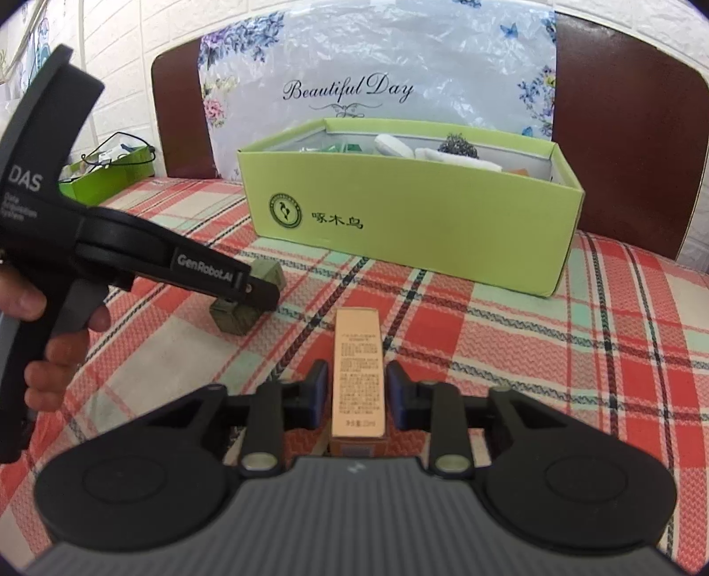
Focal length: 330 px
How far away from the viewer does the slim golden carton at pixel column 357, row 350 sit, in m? Approximately 0.138 metres.
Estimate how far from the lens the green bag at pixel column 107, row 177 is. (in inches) Approximately 19.4 inches.
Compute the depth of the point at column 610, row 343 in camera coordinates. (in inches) Approximately 7.2 inches.
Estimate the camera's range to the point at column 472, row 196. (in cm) Approximately 20.1 centimetres.
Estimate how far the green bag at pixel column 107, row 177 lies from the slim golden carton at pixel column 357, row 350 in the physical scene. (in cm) Approximately 65.9 centimetres.
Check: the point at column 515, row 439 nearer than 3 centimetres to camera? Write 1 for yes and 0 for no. 0
